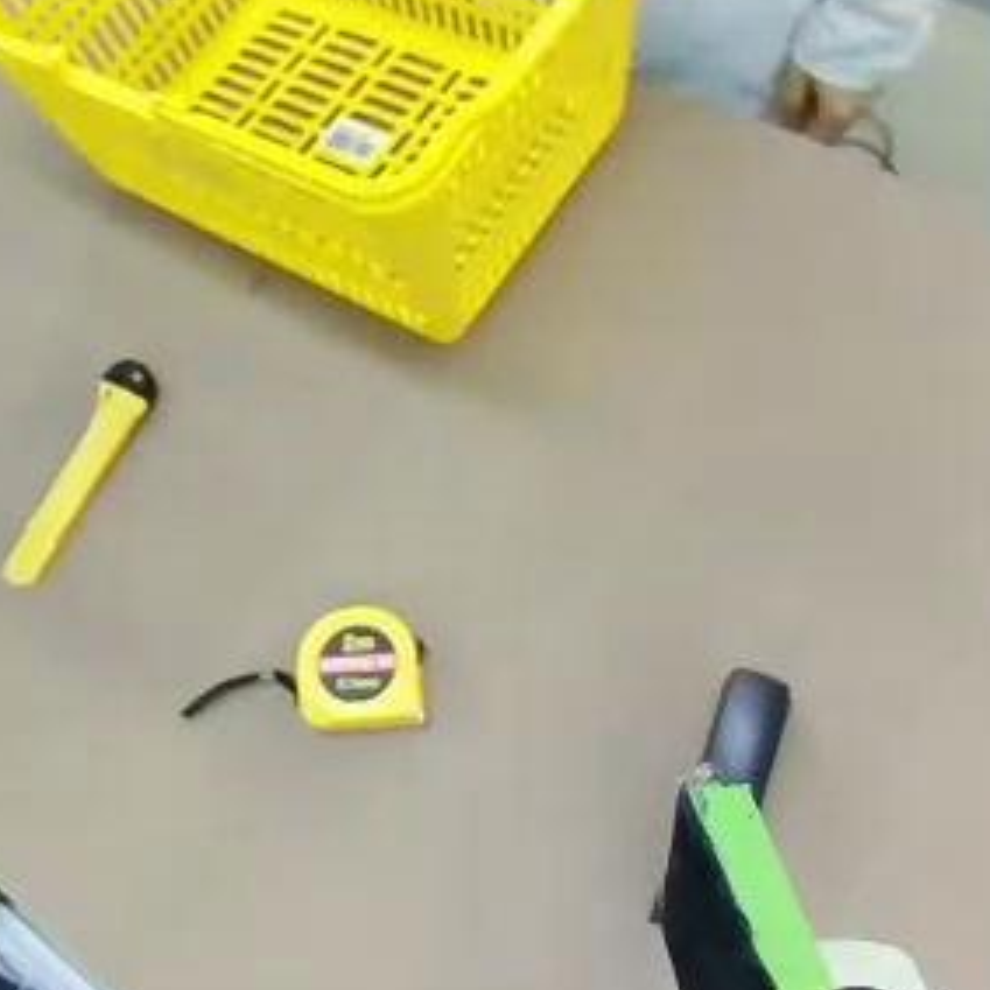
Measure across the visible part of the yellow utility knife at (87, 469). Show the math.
True span ≈ 14.2 cm
Edge pixels: (25, 587), (143, 364)
Span in the image = √((143 - 25)² + (587 - 364)²) = 252 px
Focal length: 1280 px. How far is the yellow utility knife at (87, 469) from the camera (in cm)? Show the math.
Distance = focal length · true span / span in the image = 1280 · 14.2 / 252 = 72.1 cm
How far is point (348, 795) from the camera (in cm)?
59.4
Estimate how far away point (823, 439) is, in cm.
60.8
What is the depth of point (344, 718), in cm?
59.0
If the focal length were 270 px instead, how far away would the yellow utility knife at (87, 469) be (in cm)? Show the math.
Distance = focal length · true span / span in the image = 270 · 14.2 / 252 = 15.2 cm
